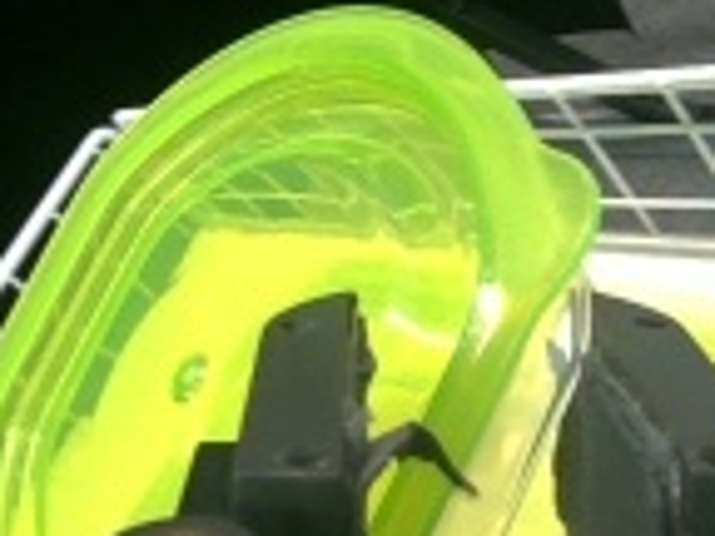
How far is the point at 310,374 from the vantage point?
0.095 meters

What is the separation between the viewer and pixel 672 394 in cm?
8.7

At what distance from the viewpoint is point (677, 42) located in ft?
5.339

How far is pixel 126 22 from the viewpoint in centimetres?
132.8

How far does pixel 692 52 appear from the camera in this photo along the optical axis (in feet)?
5.237

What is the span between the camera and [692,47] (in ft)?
5.255
